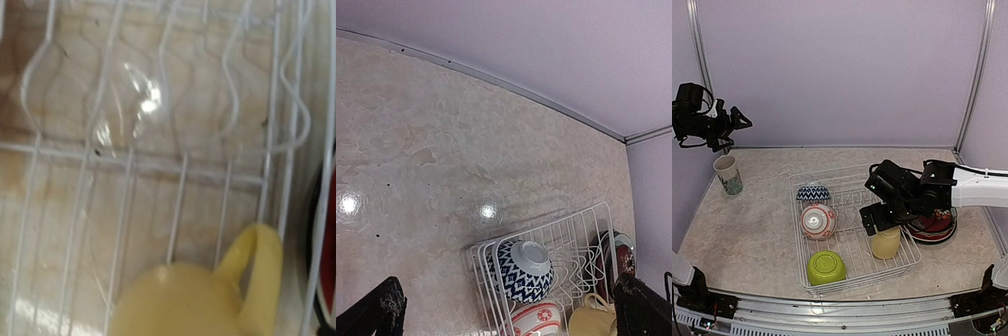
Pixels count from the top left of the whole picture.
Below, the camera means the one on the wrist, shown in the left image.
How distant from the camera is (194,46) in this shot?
24.7cm

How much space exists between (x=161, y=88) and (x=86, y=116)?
0.054 m

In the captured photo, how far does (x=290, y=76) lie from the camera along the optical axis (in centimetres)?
24.6

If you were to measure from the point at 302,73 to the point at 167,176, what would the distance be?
0.403 ft

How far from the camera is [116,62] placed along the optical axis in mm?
244

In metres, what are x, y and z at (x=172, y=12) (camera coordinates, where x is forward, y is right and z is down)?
(0.250, 0.004, -0.114)

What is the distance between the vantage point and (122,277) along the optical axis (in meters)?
0.225

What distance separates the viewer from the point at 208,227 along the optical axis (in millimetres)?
231

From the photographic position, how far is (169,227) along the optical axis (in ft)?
0.757

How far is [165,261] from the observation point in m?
0.228

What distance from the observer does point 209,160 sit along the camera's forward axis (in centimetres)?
23.7

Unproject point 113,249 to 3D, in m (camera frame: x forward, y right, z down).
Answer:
(0.228, -0.035, 0.053)

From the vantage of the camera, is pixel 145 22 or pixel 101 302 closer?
pixel 101 302

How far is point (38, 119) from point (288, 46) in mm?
187

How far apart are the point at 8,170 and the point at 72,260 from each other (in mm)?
75

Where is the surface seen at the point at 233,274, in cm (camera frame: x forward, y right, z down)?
(18.4, 3.5, 5.6)

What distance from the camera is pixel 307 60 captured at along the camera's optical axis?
0.814ft

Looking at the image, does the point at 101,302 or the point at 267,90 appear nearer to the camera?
the point at 101,302

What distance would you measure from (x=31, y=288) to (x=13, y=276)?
0.051ft

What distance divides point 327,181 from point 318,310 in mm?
93
